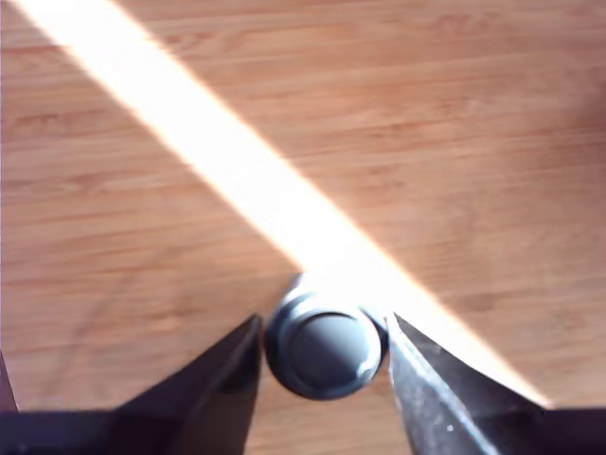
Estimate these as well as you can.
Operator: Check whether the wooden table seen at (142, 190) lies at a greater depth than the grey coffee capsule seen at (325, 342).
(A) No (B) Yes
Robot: B
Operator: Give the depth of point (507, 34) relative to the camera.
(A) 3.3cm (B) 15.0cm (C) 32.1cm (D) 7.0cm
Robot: B
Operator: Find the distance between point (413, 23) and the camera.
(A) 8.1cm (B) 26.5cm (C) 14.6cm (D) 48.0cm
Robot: C
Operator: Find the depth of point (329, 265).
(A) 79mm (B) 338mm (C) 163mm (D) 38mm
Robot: C
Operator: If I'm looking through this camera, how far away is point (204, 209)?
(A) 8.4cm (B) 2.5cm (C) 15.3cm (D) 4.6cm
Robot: C
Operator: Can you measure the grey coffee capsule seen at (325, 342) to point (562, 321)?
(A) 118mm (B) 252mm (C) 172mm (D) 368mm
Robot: A
